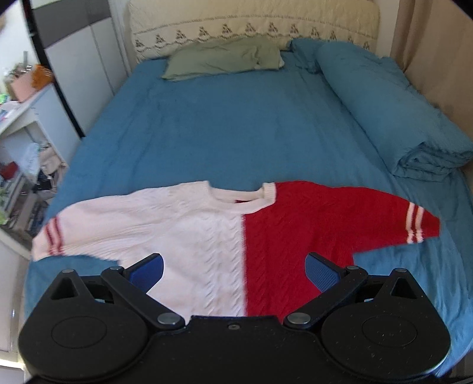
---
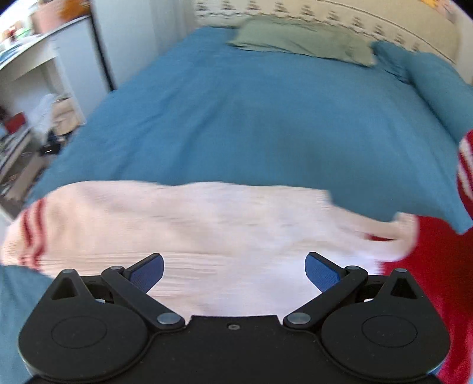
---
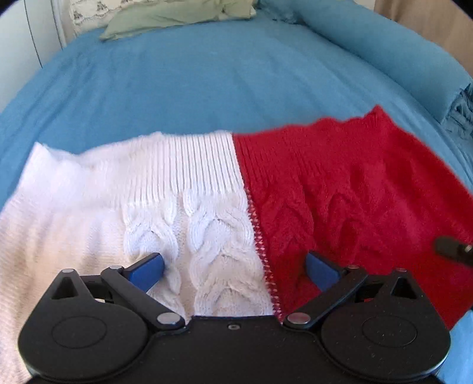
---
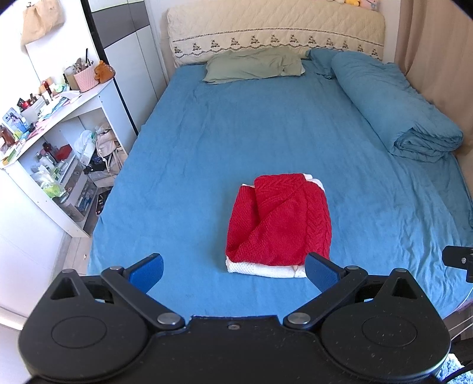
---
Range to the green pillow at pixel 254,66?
1220 millimetres.
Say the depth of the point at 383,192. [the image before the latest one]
186 millimetres.
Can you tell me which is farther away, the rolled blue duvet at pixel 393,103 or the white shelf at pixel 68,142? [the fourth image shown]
The white shelf.
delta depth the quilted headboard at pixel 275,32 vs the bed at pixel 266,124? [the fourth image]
334 millimetres.
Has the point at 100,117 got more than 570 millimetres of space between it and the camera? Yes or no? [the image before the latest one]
No.
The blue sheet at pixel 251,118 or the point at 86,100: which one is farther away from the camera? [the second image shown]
The point at 86,100.
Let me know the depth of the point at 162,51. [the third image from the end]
1023 millimetres.
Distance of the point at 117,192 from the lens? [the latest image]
782 millimetres.
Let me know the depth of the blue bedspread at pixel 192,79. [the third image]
334 millimetres.
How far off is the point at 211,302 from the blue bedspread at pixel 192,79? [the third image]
352 millimetres.
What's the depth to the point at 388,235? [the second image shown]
278 millimetres.
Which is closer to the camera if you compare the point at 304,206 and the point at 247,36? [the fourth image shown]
The point at 304,206.
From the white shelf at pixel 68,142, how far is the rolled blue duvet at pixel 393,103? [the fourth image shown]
1780 millimetres.
